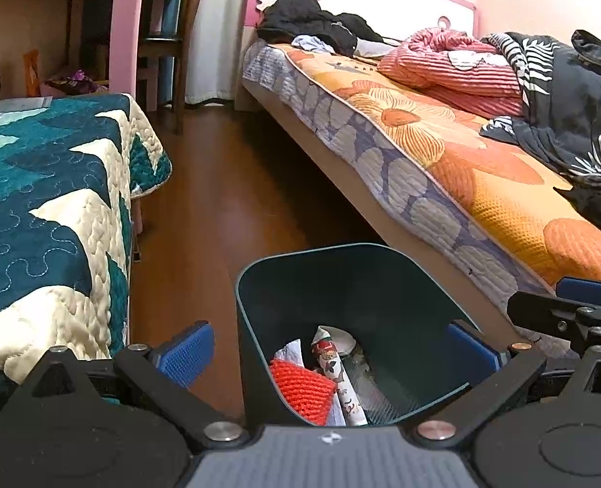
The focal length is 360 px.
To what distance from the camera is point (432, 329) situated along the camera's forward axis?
0.401 meters

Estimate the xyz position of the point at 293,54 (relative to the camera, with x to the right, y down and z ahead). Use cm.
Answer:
(-3.4, -64.1, 112.1)

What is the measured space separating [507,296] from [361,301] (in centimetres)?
19.8

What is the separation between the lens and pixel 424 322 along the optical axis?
413 mm

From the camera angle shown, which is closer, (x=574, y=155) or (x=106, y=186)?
(x=106, y=186)

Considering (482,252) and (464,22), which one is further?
(464,22)

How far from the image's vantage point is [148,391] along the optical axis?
0.073m

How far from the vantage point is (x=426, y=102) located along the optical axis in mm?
725

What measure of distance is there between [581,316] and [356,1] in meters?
1.977

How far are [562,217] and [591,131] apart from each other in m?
0.316

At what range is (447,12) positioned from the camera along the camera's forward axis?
1755 mm

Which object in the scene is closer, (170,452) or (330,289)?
(170,452)

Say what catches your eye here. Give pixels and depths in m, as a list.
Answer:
- dark-teal trash bin (334, 282): 0.465 m

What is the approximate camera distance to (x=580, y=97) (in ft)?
1.698

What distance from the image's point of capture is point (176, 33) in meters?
1.284

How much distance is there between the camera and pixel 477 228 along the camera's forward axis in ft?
1.450

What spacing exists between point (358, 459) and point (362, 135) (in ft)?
2.295

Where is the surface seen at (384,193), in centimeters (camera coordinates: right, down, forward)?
(14.6, -8.8, 62.2)
